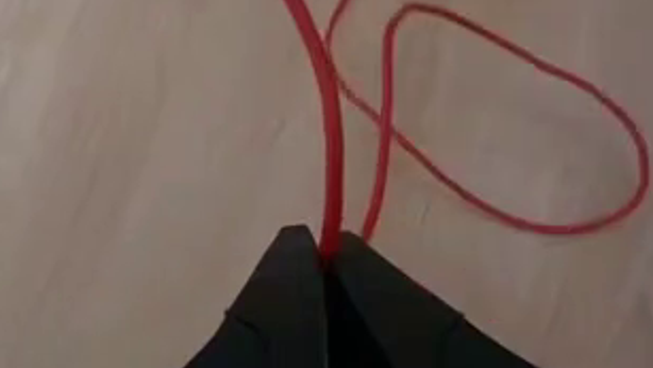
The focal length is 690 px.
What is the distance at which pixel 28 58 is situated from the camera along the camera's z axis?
24.6cm

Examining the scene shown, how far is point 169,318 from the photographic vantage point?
22.1cm

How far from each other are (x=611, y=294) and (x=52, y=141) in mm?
188

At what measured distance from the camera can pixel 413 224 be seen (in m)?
0.22

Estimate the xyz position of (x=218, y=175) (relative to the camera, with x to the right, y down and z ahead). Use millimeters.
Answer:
(-37, -3, 228)

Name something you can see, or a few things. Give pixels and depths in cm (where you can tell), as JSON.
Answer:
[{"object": "red wire", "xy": [328, 141]}, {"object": "table", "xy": [517, 120], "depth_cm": 22.0}]

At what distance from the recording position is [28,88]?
24.3 cm

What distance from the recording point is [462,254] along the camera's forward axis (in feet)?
0.70

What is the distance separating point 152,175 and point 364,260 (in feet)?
0.50

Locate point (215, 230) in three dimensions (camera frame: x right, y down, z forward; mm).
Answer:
(-37, 15, 225)

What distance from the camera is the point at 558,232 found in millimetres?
212

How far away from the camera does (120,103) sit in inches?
9.35

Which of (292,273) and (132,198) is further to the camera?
(132,198)

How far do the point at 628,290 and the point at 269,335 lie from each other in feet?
0.54

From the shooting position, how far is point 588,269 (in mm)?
210

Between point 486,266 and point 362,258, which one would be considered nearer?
point 362,258

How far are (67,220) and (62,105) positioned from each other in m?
0.04
